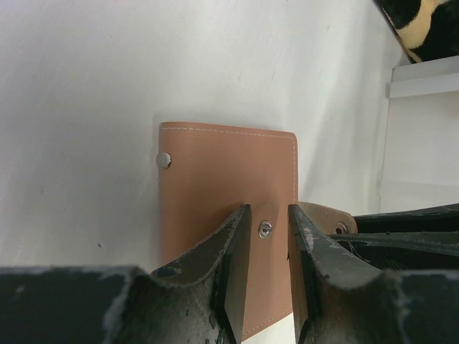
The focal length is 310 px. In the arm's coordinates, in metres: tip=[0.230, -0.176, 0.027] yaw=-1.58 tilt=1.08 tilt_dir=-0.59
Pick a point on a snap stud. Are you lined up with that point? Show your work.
Snap stud: pixel (265, 229)
Spot straight below the gripper: (257, 210)
Error right in the picture ≈ 0.005 m
Error up in the picture ≈ -0.010 m
Picture right, in the arm's axes = (cos(yaw), sin(yaw)) = (cos(-1.58), sin(-1.58)) = (-0.009, -1.000)
Picture up, in the arm's axes = (-sin(yaw), cos(yaw)) = (1.000, -0.009)
Move = error right × picture right + error up × picture up = 0.005 × (-0.009, -1.000) + (-0.010) × (1.000, -0.009) = (-0.010, -0.005) m
New position = tip + move = (0.230, -0.176) + (-0.010, -0.005) = (0.220, -0.181) m
Distance to move = √((-0.010)² + (-0.005)²) = 0.011 m
Lined up (within 0.02 m)? 0.011 < 0.02, so yes
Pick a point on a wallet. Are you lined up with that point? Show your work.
Wallet: pixel (228, 172)
Spot straight below the gripper: (257, 210)
Error right in the picture ≈ -0.017 m
Error up in the picture ≈ 0.020 m
Picture right, in the arm's axes = (cos(yaw), sin(yaw)) = (cos(-1.58), sin(-1.58)) = (-0.009, -1.000)
Picture up, in the arm's axes = (-sin(yaw), cos(yaw)) = (1.000, -0.009)
Move = error right × picture right + error up × picture up = -0.017 × (-0.009, -1.000) + 0.020 × (1.000, -0.009) = (0.020, 0.017) m
New position = tip + move = (0.230, -0.176) + (0.020, 0.017) = (0.250, -0.159) m
Distance to move = √(0.020² + 0.017²) = 0.026 m
Lined up (within 0.02 m)? 0.026 ≥ 0.02, so no
